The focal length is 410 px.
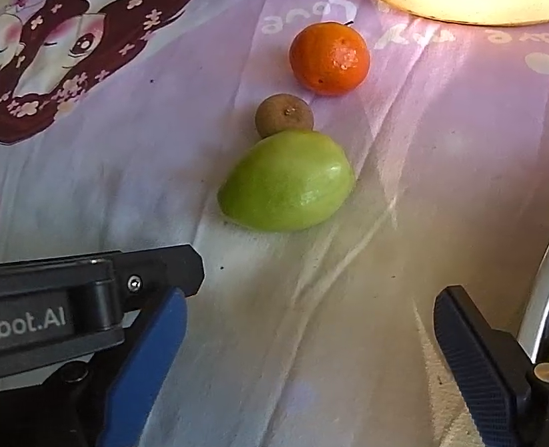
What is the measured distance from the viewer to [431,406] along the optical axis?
5.14 inches

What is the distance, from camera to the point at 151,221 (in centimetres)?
18.7

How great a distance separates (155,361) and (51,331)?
0.088 feet

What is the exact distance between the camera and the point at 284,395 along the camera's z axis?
144 millimetres

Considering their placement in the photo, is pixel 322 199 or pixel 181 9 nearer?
pixel 322 199

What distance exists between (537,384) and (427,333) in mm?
75

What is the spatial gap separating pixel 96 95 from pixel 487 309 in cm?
24.1

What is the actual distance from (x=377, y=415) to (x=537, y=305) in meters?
0.067

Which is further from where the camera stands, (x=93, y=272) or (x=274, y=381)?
(x=274, y=381)

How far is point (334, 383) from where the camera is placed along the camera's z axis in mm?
142

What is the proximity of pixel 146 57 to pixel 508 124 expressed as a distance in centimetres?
21.0

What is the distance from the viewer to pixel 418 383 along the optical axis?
0.135m

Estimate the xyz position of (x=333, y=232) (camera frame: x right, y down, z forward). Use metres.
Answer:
(0.024, 0.004, 0.166)

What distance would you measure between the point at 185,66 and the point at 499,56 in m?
0.175

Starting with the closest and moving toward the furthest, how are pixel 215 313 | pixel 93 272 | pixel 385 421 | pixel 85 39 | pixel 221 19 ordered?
pixel 93 272, pixel 385 421, pixel 215 313, pixel 221 19, pixel 85 39

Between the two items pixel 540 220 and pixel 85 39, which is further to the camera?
pixel 85 39

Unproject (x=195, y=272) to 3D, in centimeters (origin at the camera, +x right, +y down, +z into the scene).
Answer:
(-2.9, 1.8, 14.9)

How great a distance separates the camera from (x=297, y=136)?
15.6 cm

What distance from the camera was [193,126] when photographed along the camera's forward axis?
201mm

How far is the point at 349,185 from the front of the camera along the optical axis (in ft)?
0.511

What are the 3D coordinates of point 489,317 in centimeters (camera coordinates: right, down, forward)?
(8.0, 3.7, 13.7)

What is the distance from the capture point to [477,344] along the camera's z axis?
83mm

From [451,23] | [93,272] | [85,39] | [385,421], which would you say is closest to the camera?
[93,272]
